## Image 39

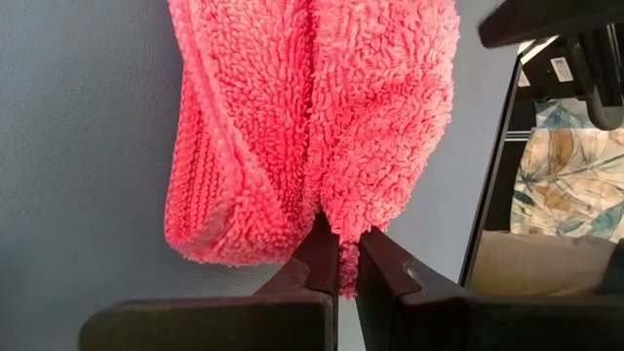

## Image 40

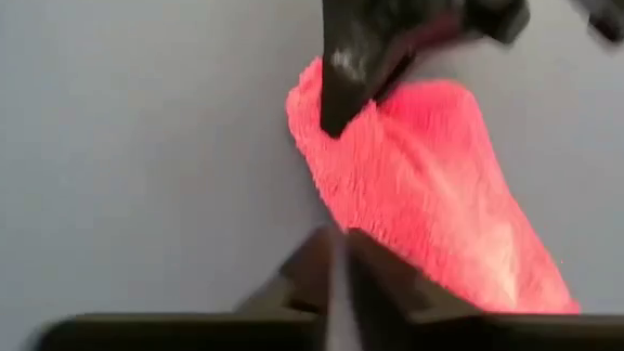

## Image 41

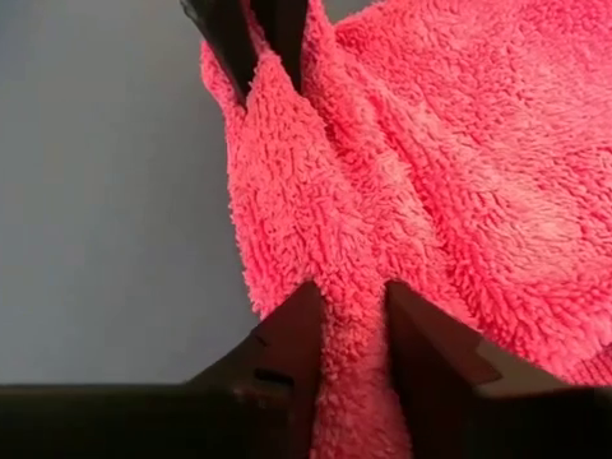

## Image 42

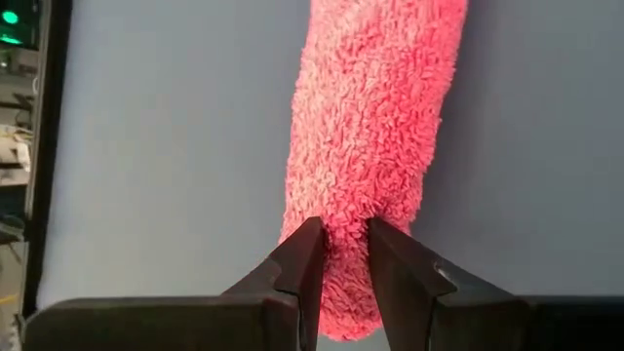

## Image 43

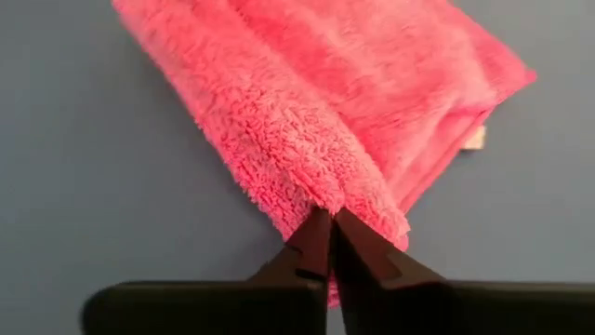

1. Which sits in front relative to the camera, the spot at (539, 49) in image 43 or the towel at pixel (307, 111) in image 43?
The towel at pixel (307, 111) in image 43.
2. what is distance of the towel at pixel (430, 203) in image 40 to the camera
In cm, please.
19.0 centimetres.
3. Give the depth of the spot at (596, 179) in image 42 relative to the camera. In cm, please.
12.1 centimetres.
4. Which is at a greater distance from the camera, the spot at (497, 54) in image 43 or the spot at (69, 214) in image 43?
The spot at (497, 54) in image 43.
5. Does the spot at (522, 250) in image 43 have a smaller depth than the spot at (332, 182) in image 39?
No.
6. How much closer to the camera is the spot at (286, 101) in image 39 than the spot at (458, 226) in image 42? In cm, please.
5.3 centimetres.
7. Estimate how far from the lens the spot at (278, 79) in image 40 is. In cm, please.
24.1 centimetres.
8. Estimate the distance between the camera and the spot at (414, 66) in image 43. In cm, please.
16.2 centimetres.
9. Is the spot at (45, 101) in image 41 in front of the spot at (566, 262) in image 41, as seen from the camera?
No.
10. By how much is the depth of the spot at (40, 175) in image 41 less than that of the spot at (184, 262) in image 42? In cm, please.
16.0 centimetres.
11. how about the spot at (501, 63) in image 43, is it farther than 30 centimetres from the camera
No.
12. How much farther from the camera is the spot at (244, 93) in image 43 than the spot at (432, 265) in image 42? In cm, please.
5.1 centimetres.
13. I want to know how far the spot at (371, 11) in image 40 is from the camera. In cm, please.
15.7 centimetres.
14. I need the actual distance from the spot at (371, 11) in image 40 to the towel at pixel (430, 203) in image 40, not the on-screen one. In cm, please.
10.1 centimetres.
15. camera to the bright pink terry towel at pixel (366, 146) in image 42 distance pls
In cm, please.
10.1 centimetres.
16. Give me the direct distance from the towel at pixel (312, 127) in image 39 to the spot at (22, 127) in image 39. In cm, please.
7.1 centimetres.
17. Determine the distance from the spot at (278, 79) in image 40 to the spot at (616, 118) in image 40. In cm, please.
27.3 centimetres.
